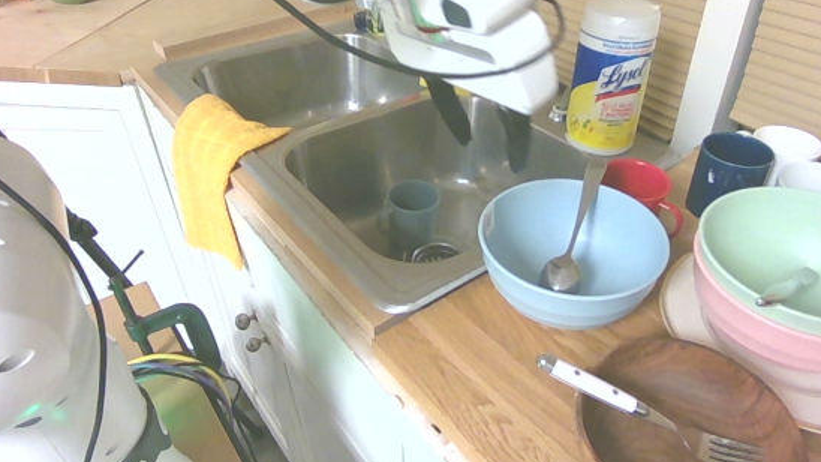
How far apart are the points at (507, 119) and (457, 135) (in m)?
0.106
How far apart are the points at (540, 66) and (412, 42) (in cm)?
15.3
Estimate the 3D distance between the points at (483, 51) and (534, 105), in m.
0.062
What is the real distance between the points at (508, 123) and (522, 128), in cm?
1.3
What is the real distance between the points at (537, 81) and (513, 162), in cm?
12.0
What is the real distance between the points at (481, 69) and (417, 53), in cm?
9.5
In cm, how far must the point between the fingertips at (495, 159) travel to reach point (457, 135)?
4.7
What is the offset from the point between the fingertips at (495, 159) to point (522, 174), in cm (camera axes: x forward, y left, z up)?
-4.1, -2.2, -1.8
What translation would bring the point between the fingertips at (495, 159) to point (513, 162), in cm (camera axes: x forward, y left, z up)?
-5.0, -1.2, -0.7
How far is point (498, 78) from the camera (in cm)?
47.9
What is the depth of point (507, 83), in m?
0.473
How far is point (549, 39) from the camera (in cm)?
44.8
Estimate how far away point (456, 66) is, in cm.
51.8
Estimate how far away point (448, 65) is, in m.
0.527
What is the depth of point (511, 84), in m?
0.469
